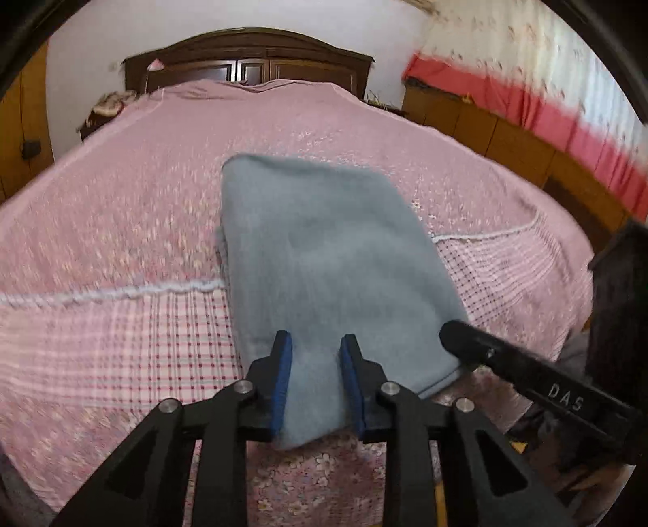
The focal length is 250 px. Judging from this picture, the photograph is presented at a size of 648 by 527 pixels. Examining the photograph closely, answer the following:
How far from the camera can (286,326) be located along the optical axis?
0.12m

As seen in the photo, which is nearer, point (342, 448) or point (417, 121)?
point (342, 448)

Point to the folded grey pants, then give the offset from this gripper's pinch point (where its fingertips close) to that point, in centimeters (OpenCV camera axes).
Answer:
[324, 259], offset (0.6, -4.6, 1.6)

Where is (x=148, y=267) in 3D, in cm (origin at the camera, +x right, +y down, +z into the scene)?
(-12.8, -0.8, 16.1)

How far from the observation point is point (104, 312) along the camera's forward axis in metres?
0.13

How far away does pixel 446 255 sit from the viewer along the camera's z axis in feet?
0.72

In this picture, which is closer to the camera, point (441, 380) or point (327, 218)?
point (441, 380)

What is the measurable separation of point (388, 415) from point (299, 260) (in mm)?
96

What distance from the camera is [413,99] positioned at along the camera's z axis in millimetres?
2306

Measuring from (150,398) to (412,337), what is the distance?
153 millimetres

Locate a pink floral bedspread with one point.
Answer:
(121, 211)

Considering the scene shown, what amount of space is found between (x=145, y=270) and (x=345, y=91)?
7.371 ft

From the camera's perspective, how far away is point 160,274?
0.16m

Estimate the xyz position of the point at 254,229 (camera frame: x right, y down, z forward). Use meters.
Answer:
(-0.037, -0.030, 0.148)

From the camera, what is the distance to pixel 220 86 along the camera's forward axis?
4.441 ft

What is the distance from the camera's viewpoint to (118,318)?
12.9cm

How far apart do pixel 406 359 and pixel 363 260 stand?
2.60 inches

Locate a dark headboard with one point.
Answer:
(246,52)

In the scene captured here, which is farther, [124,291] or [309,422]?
[124,291]

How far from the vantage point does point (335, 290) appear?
0.14 m
